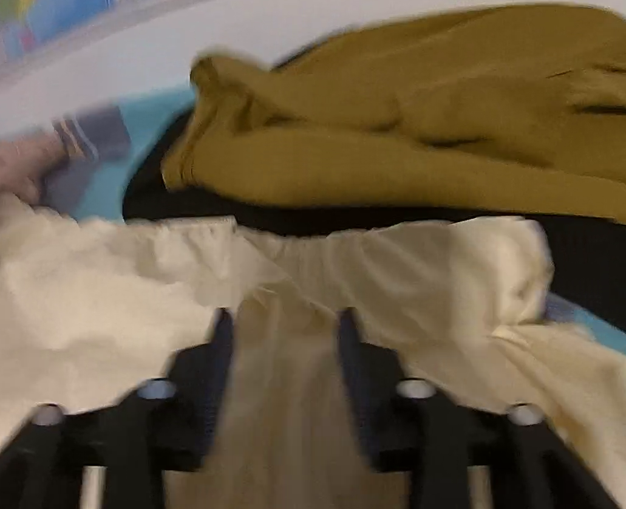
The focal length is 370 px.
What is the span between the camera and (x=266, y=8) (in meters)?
0.295

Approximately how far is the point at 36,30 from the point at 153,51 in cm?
18.9

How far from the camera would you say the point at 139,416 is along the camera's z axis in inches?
2.61

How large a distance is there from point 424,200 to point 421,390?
0.388ft

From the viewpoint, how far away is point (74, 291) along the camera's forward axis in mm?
183

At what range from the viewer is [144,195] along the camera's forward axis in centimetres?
26.3

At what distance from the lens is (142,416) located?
0.218 ft

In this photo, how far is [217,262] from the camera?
0.615 ft

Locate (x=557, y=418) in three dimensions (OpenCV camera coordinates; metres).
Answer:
(0.085, 0.057, 0.101)

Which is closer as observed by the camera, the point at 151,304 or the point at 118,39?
the point at 151,304

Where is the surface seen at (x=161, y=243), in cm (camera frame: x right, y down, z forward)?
(-8.7, -0.6, 20.6)

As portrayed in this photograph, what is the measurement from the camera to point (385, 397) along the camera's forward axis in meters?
0.080

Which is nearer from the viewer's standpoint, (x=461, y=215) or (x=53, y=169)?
(x=461, y=215)

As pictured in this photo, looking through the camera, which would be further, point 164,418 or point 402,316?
point 402,316

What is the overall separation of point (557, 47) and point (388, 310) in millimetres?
215

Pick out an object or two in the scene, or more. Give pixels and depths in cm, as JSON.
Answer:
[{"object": "olive-brown garment", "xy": [464, 125], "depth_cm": 18.0}]

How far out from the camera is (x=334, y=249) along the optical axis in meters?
0.166

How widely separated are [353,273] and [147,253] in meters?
0.120
